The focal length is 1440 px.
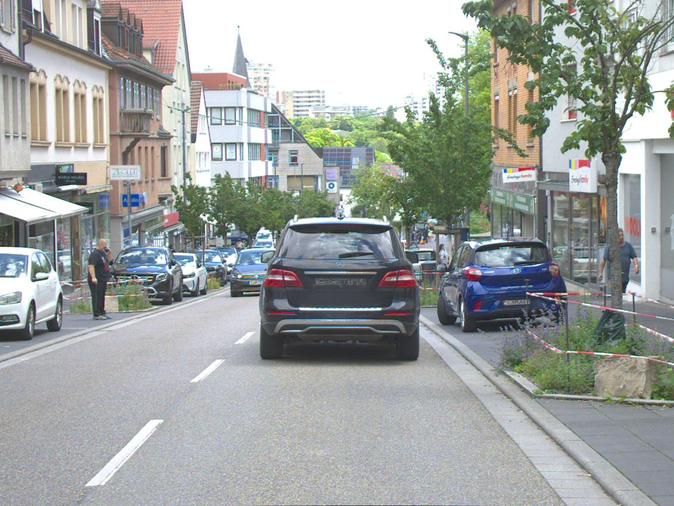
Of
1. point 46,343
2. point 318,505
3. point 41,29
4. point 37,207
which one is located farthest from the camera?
point 41,29

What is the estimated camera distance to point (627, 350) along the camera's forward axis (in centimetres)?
1359

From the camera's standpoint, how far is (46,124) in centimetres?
4477

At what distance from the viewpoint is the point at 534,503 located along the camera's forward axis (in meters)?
8.23

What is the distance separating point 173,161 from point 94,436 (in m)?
65.3

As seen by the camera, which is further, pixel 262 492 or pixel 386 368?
pixel 386 368

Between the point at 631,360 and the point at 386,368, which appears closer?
the point at 631,360

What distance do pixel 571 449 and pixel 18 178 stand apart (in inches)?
1228

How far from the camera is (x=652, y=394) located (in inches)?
488

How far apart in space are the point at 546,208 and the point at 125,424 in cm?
3586

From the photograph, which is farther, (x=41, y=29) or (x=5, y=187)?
(x=41, y=29)

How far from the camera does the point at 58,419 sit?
39.5 ft

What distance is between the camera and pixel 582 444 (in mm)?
10259

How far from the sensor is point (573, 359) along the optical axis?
1421 cm

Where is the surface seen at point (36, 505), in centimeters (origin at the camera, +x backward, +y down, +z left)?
(-816, 141, 169)

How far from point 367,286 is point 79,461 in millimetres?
6923

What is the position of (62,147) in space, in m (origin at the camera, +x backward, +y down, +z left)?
(-46.55, -3.35, 8.81)

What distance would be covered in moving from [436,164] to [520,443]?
25.6 meters

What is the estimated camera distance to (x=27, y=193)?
38.1m

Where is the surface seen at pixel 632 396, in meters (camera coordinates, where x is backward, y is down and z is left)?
(-12.48, 1.23, -2.56)

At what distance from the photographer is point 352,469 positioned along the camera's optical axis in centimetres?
930

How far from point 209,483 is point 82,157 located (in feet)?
139

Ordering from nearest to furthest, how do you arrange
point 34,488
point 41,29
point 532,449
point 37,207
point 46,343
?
point 34,488, point 532,449, point 46,343, point 37,207, point 41,29
